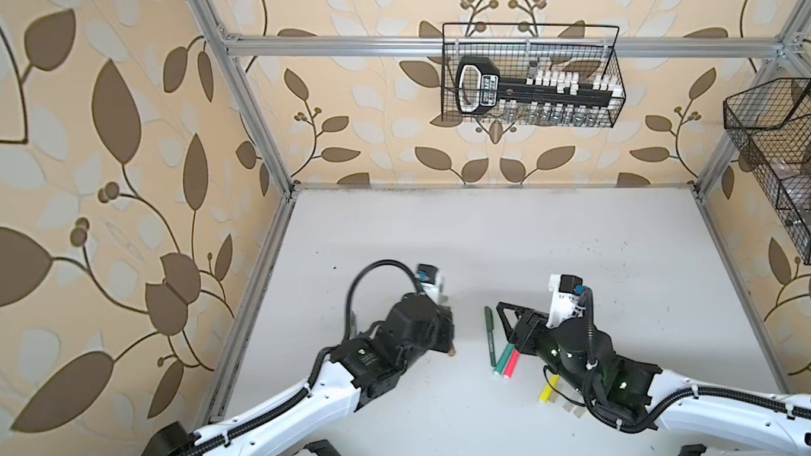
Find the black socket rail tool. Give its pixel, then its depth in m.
(546, 97), 0.844 m
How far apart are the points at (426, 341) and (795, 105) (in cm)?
84.6
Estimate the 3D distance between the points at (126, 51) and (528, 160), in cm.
87.7
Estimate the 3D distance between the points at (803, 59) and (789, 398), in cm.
73.7
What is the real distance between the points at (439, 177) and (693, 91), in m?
0.67
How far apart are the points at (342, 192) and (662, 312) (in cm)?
88.1
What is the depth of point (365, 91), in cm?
103.4
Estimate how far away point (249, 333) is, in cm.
97.6
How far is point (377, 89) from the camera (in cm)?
102.7
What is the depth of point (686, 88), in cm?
102.6
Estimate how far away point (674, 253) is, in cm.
108.6
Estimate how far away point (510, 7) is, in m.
0.89
